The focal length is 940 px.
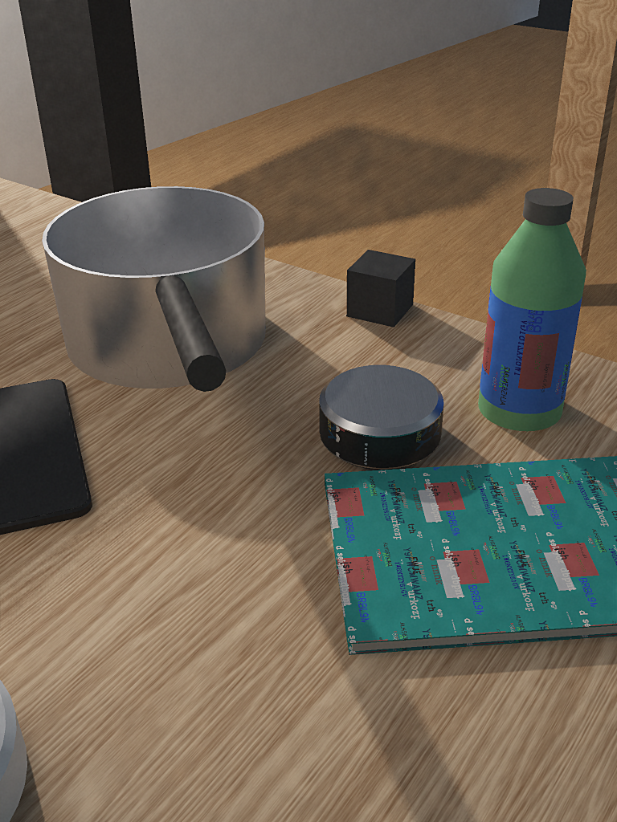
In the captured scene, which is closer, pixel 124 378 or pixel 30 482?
pixel 30 482

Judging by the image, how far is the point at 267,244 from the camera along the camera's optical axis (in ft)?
9.30

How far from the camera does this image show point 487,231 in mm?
2889

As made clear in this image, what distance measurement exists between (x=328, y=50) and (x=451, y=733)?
156.57 inches

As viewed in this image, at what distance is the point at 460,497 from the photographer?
1.949 feet

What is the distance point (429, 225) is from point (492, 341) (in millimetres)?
2361

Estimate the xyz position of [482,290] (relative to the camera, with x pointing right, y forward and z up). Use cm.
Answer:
(47.5, 257.6, 33.0)

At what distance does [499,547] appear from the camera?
0.56m

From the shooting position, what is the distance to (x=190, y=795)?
0.44 m

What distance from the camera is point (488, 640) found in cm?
50.8

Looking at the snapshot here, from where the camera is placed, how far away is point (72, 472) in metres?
0.62

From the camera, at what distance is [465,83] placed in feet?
13.68

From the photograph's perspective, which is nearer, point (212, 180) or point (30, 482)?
point (30, 482)

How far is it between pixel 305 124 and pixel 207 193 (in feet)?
10.20

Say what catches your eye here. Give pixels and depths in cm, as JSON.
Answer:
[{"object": "block", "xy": [380, 287], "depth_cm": 77.5}, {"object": "bottle", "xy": [533, 317], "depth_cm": 61.5}]

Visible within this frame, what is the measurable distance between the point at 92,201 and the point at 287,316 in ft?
0.61

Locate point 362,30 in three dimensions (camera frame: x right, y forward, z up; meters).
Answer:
(0.240, 4.170, 1.680)

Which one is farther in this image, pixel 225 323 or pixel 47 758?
pixel 225 323
